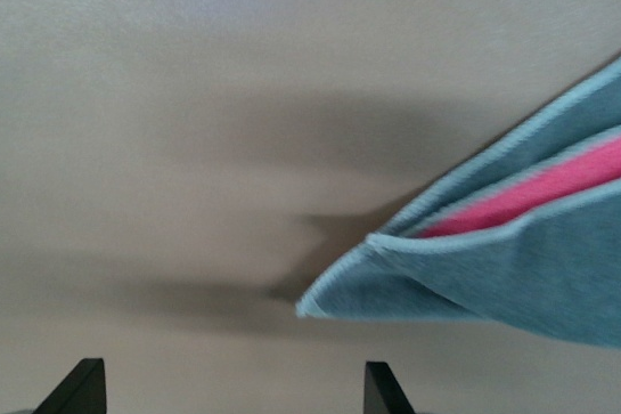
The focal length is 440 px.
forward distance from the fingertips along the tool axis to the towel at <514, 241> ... 24 millimetres.
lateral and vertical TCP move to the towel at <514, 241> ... 114 millimetres right, 44 millimetres up.
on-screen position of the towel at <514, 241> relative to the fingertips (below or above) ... Above.
